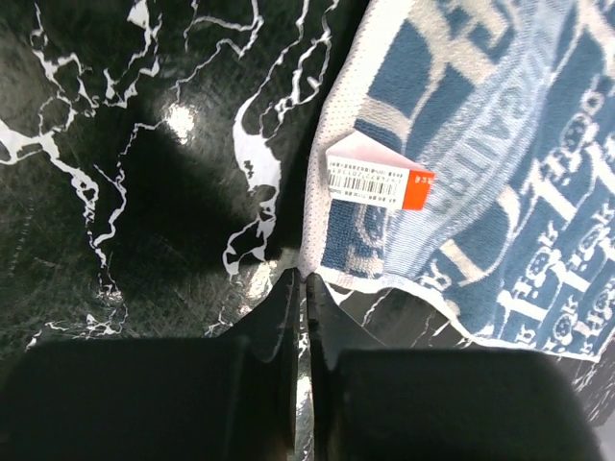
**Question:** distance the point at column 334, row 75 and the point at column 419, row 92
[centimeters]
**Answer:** approx. 4.2 cm

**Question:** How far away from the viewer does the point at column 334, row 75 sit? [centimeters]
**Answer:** approx. 13.8 cm

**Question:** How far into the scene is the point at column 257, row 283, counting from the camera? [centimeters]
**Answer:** approx. 15.8 cm

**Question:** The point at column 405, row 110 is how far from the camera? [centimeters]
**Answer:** approx. 15.8 cm

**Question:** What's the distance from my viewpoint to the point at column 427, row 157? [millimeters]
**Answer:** approx. 172 mm

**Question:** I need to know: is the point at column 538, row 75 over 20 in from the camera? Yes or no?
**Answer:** no

